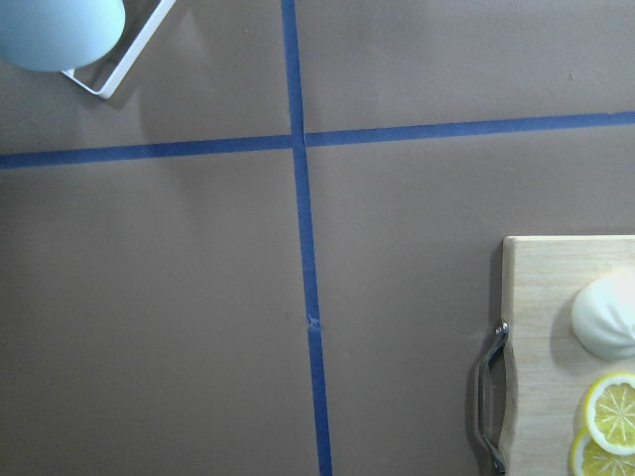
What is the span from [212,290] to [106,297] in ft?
0.252

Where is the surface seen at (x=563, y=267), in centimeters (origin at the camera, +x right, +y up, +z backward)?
(17.9, -1.9, -33.6)

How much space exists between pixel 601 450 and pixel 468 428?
9.5cm

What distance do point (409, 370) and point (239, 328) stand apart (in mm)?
132

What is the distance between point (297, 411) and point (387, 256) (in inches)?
5.32

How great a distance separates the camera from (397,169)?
342mm

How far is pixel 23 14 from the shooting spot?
0.209 meters

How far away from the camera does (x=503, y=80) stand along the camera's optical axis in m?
0.342

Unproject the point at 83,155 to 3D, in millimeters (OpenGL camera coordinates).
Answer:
(-167, 61, -329)

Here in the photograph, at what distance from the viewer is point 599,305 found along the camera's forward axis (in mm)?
313

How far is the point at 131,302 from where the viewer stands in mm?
338

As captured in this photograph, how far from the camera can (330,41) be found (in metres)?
0.334

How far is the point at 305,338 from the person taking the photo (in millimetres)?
346

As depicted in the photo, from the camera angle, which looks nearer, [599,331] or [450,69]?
[599,331]

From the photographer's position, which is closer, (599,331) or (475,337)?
(599,331)

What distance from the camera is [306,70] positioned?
0.334 m

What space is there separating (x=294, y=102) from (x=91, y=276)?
19.4 centimetres

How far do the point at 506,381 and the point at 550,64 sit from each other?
0.788 feet

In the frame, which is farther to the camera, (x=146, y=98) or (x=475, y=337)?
(x=475, y=337)

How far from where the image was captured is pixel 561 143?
0.347 meters

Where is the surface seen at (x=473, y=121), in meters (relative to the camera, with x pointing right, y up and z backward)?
(0.116, 0.089, -0.343)
